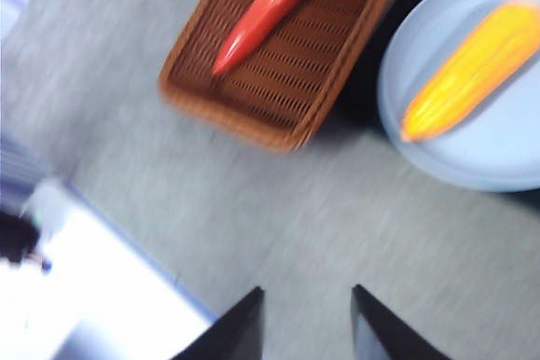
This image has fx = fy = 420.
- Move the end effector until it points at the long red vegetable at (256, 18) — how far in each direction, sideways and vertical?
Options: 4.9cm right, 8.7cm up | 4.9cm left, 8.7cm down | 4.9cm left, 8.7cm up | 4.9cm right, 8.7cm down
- 4.9cm left, 8.7cm up
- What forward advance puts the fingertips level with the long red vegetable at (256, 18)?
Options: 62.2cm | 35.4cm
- 35.4cm
